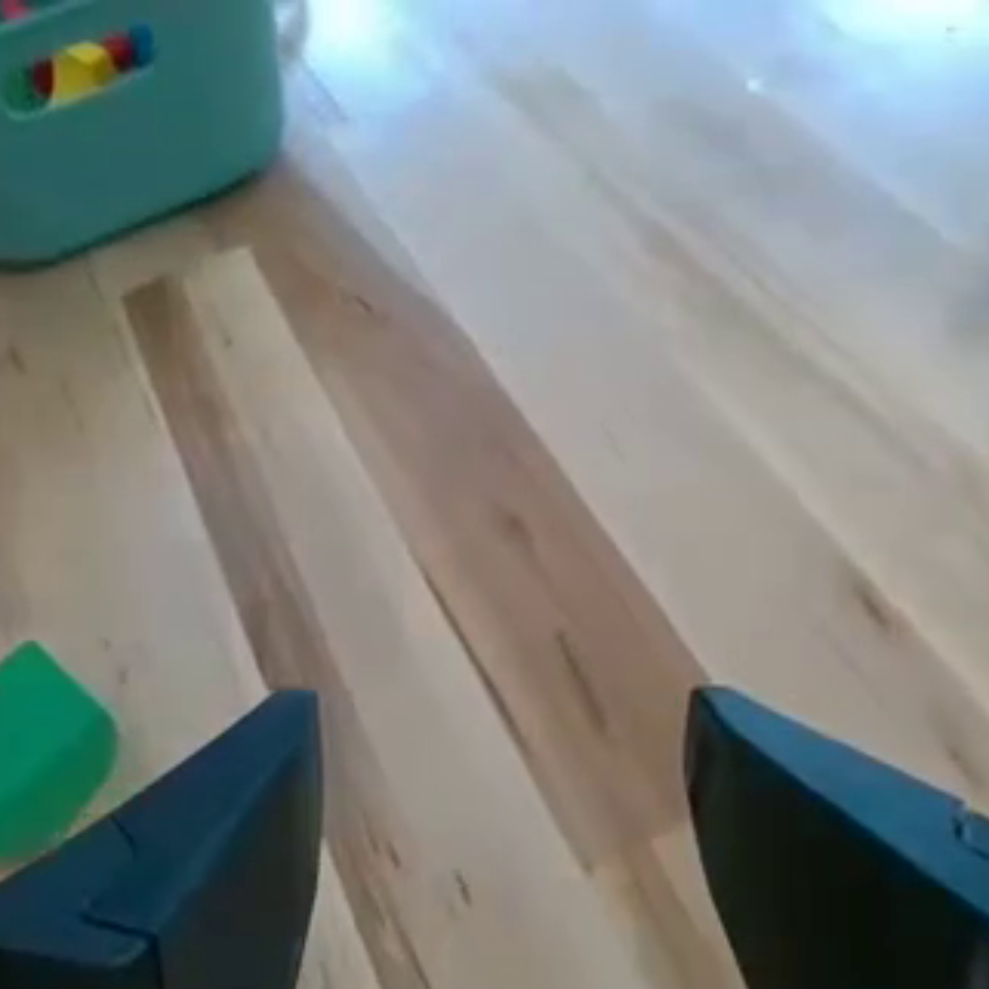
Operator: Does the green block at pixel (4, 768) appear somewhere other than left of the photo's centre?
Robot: No
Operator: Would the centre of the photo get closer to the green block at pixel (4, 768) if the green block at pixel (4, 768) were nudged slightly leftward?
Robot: No
